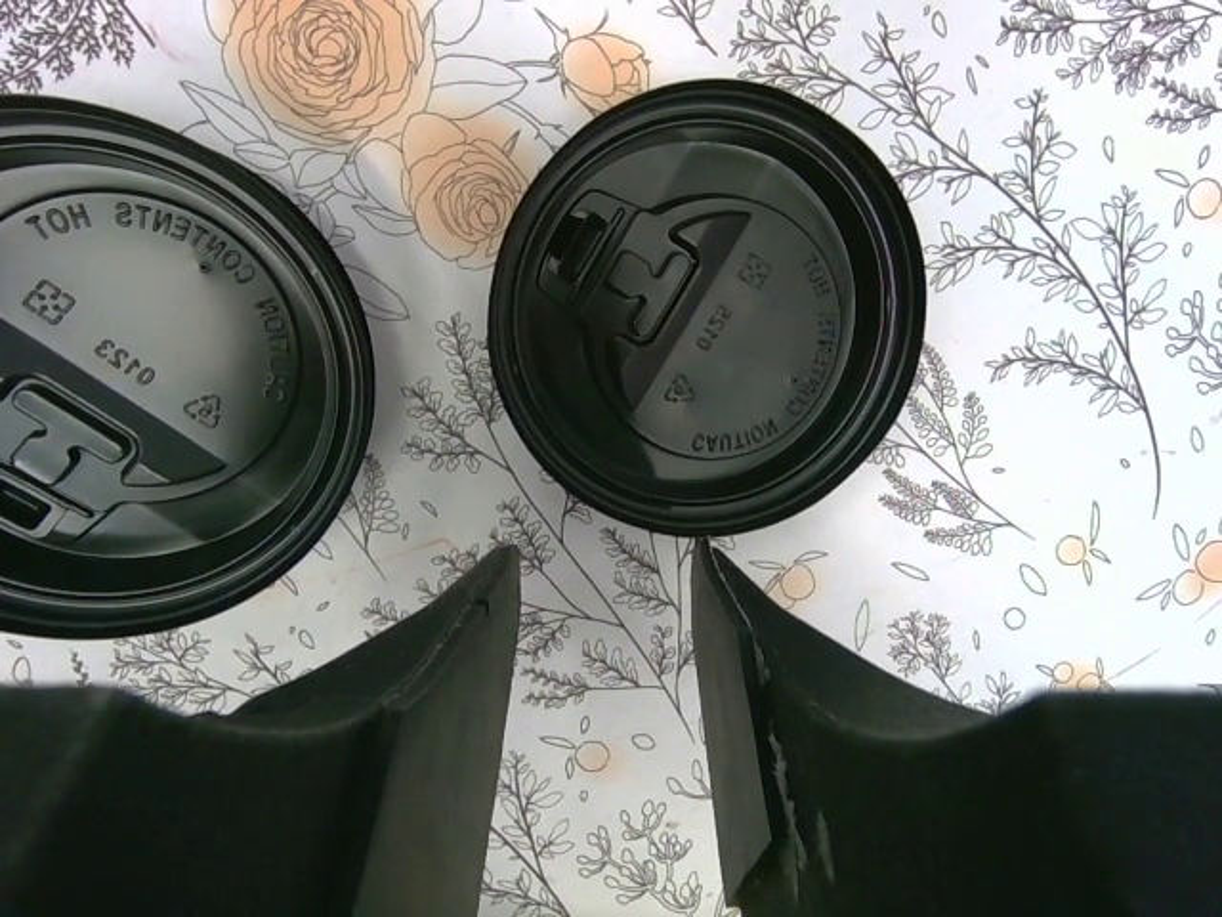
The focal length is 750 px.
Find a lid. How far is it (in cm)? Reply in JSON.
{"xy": [707, 329], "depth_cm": 16.8}
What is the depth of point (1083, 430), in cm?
18.7
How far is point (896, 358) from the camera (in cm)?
16.5
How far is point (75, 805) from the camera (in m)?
0.03
